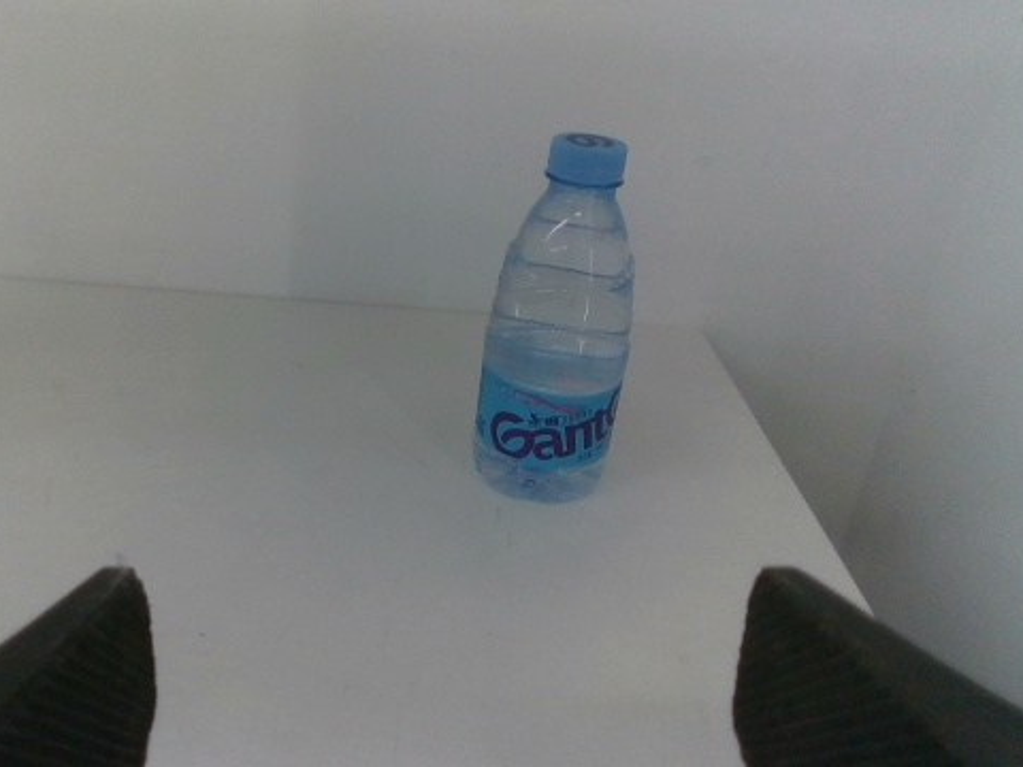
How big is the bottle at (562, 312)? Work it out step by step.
Actual span ≈ 16.1 cm
Edge pixels: (527, 496), (596, 137)
Span in the image = sqrt((596 - 527)^2 + (496 - 137)^2) = 366 px
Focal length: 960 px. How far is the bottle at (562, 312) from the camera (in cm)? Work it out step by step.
Distance = focal length * actual span / span in the image = 960 * 16.1 / 366 = 42.2 cm
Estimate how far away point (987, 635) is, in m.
0.521
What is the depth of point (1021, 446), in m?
0.507
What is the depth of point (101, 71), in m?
0.565
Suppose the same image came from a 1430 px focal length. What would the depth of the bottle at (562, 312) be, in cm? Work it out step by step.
Distance = focal length * actual span / span in the image = 1430 * 16.1 / 366 = 62.9 cm
